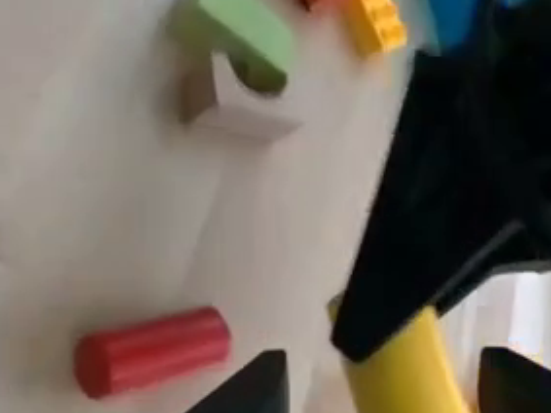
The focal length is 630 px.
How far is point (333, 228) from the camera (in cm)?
39.2
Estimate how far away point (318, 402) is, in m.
0.357
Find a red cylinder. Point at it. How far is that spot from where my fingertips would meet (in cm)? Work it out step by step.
Where the fingertips would meet: pixel (380, 391), depth ≈ 10.9 cm
Red cylinder: pixel (129, 359), depth ≈ 25.3 cm
Ahead = object depth - fingertip depth = 25.3 - 10.9 = 14.4 cm
Right of the fingertips ≈ -8.7 cm
Down from the fingertips ≈ 1.2 cm
Total distance = √(ahead² + right² + down²) = √(14.4² + (-8.7)² + 1.2²) = 16.9 cm
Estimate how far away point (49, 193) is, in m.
0.273
